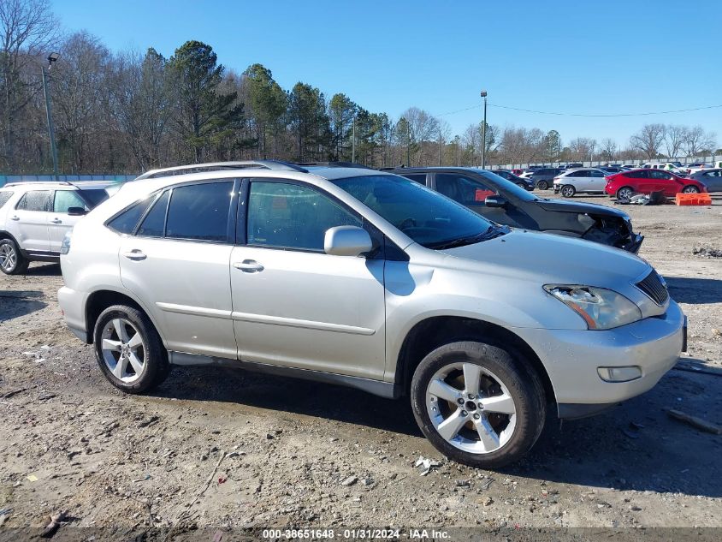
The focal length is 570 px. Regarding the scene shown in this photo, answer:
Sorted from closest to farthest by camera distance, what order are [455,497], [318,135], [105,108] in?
[455,497] → [105,108] → [318,135]

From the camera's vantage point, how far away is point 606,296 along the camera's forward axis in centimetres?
318

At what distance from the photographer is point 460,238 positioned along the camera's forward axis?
13.0ft

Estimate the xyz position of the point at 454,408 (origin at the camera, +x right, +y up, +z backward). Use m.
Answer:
(0.57, -0.84, -3.46)

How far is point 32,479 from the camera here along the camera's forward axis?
3440 mm

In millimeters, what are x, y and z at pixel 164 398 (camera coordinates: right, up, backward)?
(-1619, -1051, -4659)

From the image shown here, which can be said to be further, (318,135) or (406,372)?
(318,135)

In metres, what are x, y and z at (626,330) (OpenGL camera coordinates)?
(1.47, -0.33, -3.14)

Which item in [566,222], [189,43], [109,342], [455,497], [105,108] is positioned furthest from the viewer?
[105,108]

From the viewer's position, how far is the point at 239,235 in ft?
13.4

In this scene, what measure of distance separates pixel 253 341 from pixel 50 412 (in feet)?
5.97

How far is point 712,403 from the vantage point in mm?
4197

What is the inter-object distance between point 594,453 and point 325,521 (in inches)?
69.5

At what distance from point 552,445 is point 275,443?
1808mm

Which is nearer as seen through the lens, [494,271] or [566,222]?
[494,271]

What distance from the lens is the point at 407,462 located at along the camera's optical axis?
348cm

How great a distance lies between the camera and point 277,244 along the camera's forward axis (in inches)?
156

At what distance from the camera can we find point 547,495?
122 inches

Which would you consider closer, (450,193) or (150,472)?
(150,472)

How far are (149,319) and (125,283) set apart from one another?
34 centimetres

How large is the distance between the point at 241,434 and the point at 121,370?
4.62ft

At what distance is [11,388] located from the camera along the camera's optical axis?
494 cm

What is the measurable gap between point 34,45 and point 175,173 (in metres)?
59.6
